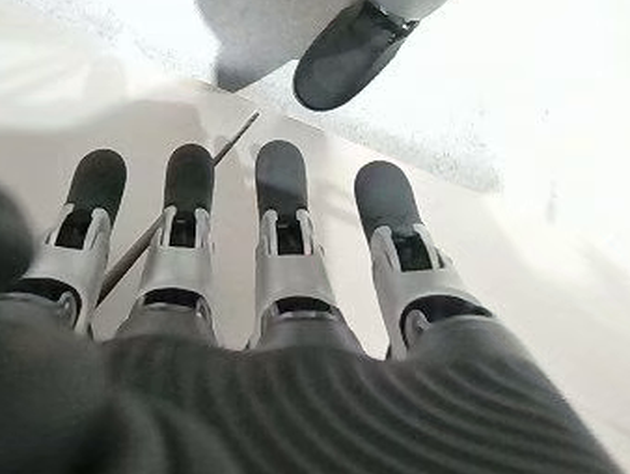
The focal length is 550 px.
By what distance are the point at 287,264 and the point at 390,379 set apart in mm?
40

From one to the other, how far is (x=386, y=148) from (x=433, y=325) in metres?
0.47

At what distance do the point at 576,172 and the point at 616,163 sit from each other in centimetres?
3.2

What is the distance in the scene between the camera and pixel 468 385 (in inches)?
2.91

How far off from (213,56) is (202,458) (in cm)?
49.9

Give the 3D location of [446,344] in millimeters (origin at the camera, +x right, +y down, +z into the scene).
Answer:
(18, 15, 88)

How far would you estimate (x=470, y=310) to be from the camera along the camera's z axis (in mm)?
96

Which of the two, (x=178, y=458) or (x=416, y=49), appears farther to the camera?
(x=416, y=49)

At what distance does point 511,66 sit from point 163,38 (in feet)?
1.05

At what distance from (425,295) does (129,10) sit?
501 mm

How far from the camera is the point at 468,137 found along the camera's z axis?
54.6 centimetres

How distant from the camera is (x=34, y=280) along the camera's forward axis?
0.09 m

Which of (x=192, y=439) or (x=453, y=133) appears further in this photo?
(x=453, y=133)

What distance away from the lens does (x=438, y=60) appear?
1.753 ft

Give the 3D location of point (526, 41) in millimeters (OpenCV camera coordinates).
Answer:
(184, -175, 532)

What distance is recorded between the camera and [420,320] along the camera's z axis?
0.312 ft

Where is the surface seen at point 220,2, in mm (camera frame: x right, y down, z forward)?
(-85, -220, 499)

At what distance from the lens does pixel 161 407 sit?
6.2 centimetres

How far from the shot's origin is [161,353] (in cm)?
7.1

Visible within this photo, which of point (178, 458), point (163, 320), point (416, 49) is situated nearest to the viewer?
point (178, 458)

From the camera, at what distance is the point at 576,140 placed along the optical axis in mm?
547

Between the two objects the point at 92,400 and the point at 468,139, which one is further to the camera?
the point at 468,139

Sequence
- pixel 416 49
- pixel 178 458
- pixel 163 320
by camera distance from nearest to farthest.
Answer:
pixel 178 458 → pixel 163 320 → pixel 416 49
